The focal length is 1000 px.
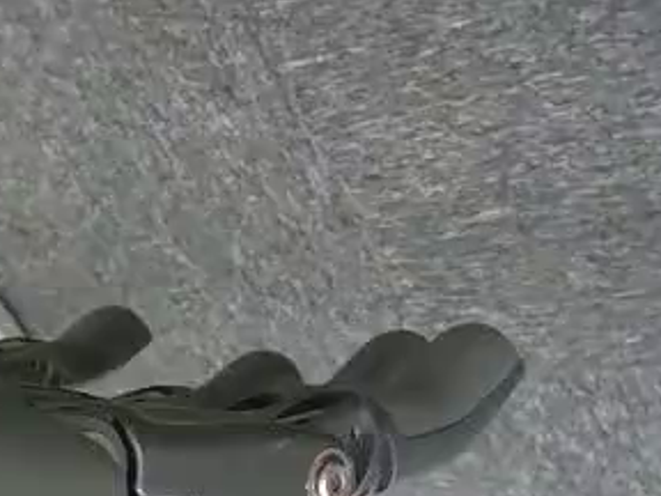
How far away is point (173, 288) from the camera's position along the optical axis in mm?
1040

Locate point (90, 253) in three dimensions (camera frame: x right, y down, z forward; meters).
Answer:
(-0.257, 0.006, 1.046)

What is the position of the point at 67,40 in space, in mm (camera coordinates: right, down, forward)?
(-232, -184, 856)

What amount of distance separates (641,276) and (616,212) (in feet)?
0.23

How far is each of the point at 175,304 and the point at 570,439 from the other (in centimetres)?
42.2

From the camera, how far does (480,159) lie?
808 millimetres

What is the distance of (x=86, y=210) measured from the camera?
39.34 inches

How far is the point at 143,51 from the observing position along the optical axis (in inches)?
33.04

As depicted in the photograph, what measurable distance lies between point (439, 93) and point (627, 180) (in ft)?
0.52

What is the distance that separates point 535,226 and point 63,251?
509mm

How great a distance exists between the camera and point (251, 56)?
0.81 meters

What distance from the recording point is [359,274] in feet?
3.08

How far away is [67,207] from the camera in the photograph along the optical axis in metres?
1.01

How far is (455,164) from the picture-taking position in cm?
81.8

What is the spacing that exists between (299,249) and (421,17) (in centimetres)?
28.3

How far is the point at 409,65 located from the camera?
0.77 m

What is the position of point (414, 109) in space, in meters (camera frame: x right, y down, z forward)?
(0.065, -0.111, 0.796)

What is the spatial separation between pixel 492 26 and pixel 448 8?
3.4 centimetres
